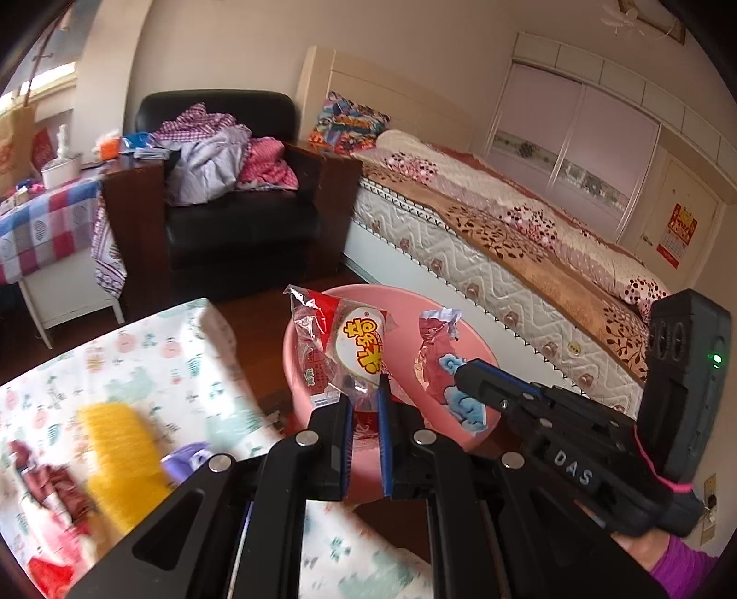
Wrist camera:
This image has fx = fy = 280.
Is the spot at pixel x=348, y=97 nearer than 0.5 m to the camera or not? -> No
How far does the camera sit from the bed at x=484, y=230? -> 0.827 m
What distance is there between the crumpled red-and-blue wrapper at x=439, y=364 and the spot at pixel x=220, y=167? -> 0.954 m
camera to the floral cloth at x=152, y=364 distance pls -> 0.219 m
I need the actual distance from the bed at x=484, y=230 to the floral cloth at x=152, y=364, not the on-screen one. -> 0.903 m
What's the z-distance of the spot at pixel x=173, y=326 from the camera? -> 0.255 m
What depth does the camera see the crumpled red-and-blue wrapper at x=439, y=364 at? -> 0.198 m
